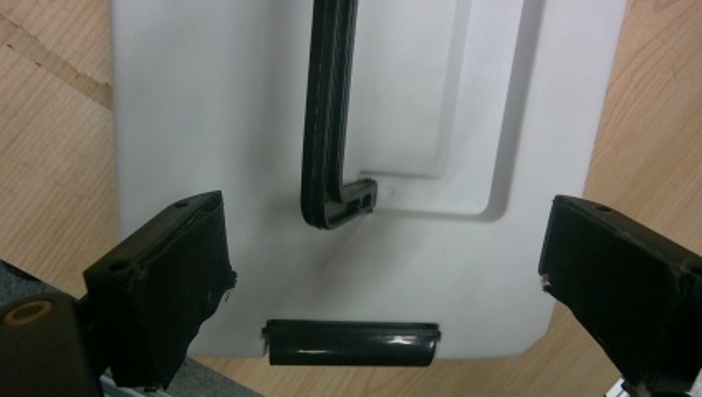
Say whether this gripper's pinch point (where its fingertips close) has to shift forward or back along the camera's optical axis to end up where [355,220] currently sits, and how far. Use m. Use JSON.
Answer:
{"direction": "forward", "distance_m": 0.021}

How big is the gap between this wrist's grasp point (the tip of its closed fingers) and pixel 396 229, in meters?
0.03

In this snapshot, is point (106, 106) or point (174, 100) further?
point (106, 106)

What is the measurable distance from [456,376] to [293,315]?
0.319 feet

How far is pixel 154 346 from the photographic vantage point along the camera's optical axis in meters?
0.07

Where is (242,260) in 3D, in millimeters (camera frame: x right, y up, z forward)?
(-40, -23, 134)

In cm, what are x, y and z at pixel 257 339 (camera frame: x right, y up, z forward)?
(-3.7, -5.5, 14.1)

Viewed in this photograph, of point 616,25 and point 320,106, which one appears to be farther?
point 616,25

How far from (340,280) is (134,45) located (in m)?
0.11

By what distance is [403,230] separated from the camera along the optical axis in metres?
0.14

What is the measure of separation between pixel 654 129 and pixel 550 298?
97 millimetres

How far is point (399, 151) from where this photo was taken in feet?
0.44

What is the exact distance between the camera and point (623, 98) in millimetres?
162

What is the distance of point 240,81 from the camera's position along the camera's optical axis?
0.12 meters

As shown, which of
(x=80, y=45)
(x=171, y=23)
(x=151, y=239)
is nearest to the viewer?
(x=151, y=239)

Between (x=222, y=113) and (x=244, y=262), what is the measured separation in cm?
5.4

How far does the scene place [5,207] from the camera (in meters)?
0.14

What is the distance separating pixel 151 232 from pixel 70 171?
10.2 centimetres

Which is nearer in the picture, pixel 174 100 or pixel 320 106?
pixel 320 106

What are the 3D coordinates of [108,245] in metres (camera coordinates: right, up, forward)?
(-0.103, -0.020, 0.151)

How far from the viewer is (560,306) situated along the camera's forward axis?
0.592 ft

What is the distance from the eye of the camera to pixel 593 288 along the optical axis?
0.262 feet

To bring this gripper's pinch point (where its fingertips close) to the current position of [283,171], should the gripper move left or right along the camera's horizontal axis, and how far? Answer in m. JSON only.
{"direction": "left", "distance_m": 0.033}

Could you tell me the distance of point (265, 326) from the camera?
5.50 inches

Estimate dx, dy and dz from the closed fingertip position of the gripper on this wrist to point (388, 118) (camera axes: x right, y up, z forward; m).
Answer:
(0.004, 0.037, 0.017)

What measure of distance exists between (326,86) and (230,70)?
0.05 metres

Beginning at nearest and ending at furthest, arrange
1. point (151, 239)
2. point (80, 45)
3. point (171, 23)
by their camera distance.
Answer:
point (151, 239)
point (171, 23)
point (80, 45)
